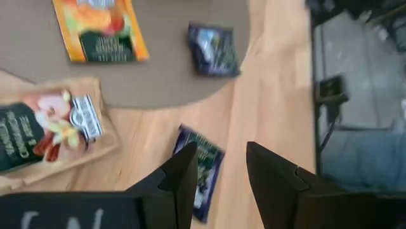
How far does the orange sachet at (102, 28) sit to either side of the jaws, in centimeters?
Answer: 10.1 centimeters left
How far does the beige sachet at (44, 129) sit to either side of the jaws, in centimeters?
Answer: 12.2 centimeters left
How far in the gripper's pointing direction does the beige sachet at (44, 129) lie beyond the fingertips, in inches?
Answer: approximately 1.3 inches
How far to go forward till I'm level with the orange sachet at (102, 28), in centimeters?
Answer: approximately 9.7 centimeters
